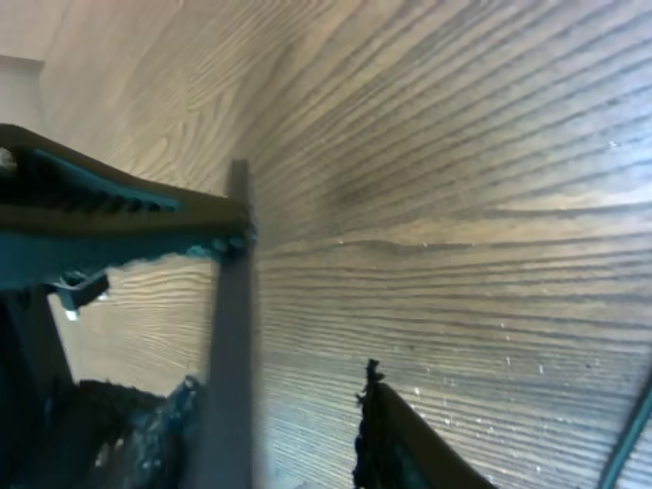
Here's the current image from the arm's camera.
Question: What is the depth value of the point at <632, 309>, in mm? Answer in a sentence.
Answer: The distance from the camera to the point at <632, 309> is 158 mm.

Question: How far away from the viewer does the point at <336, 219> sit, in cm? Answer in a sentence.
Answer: The point at <336, 219> sits 25.5 cm from the camera.

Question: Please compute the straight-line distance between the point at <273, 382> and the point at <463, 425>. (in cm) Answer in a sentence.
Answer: As the crow flies, the point at <273, 382> to the point at <463, 425> is 14.9 cm.

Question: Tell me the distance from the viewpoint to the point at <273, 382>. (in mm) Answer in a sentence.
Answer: The point at <273, 382> lies at roughly 318 mm from the camera.

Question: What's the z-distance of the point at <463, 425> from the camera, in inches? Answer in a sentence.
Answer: The distance between the lens and the point at <463, 425> is 8.3 in.

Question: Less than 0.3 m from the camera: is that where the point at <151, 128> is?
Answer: no

